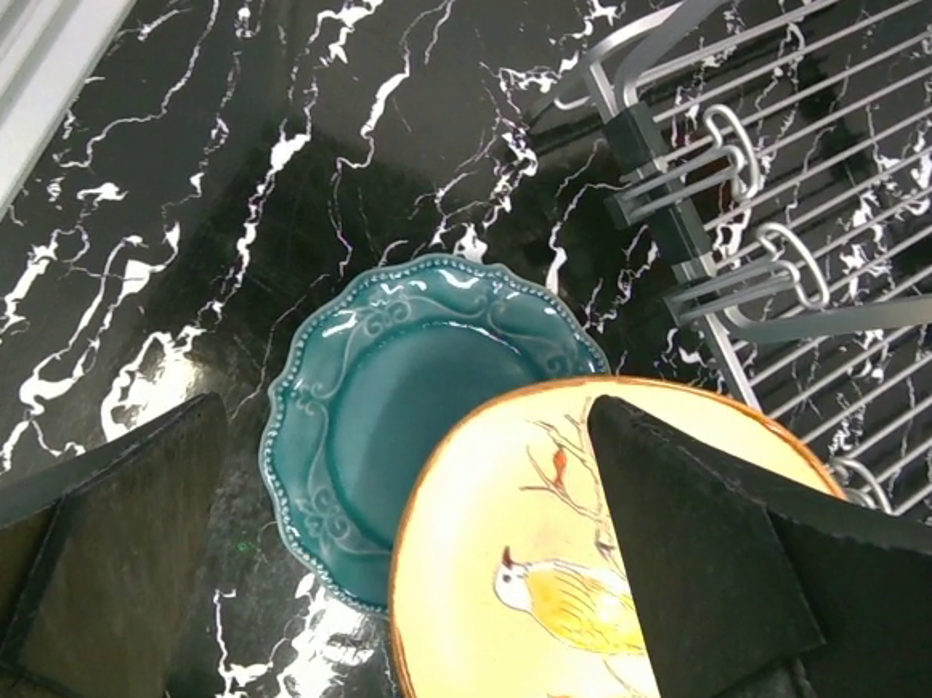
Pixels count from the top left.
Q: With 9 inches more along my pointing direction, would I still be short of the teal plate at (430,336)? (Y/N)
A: N
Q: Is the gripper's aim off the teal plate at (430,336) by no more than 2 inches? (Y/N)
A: N
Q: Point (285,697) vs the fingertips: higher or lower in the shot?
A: lower
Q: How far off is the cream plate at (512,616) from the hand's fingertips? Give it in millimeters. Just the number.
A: 179
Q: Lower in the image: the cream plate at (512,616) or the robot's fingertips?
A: the cream plate at (512,616)
